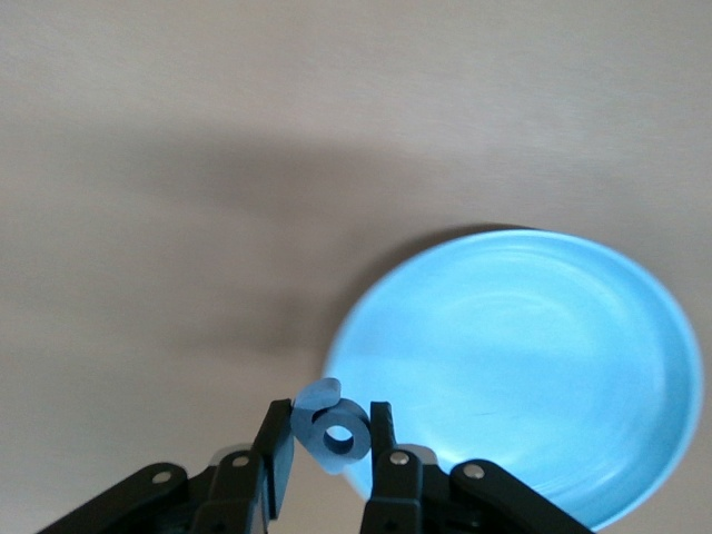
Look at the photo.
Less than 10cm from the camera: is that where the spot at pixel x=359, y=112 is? Nope
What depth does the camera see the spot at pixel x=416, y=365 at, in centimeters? 25.1cm or so.
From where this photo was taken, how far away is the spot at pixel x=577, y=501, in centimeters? Roughly 25.6cm from the viewpoint.
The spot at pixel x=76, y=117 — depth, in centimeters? Its depth is about 23.1cm.
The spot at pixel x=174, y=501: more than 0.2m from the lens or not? Nope
